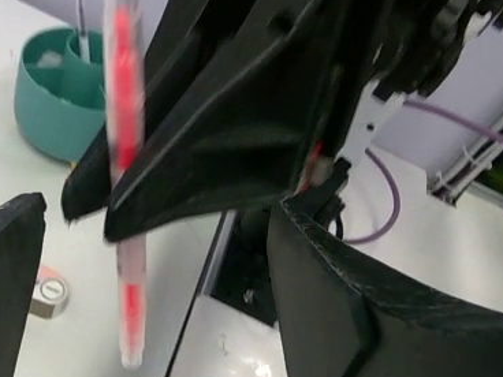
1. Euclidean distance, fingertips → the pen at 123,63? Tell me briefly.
Distance from the claw tips to the pen at 123,63 is estimated at 1.6 inches.
